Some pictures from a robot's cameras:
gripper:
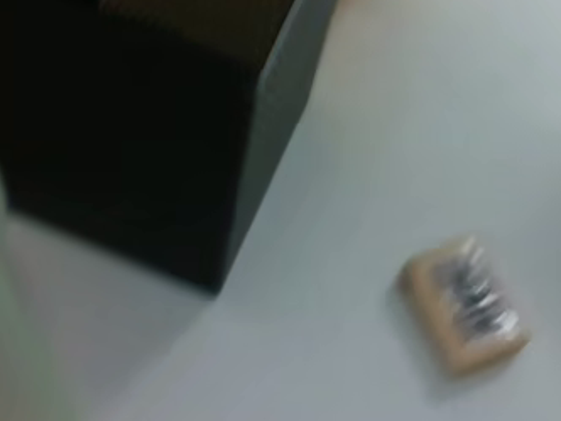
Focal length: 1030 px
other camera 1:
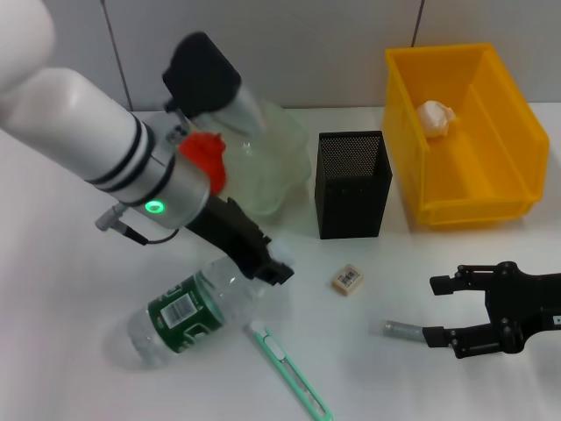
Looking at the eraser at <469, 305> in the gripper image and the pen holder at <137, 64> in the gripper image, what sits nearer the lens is the pen holder.
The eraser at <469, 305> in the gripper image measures 2.4cm across.
